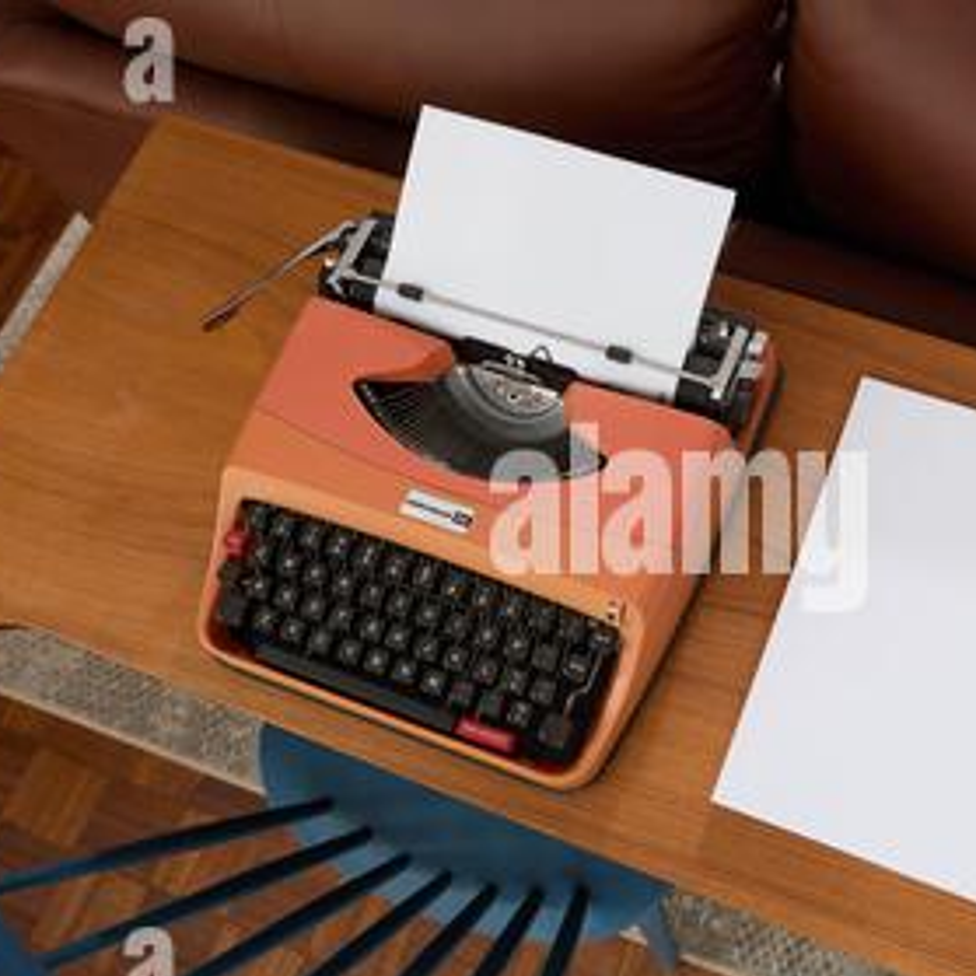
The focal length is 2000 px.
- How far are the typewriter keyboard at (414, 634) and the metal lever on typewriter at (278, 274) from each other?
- 26.1cm.
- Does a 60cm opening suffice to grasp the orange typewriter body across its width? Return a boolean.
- True
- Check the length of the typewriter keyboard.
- 23.4cm.
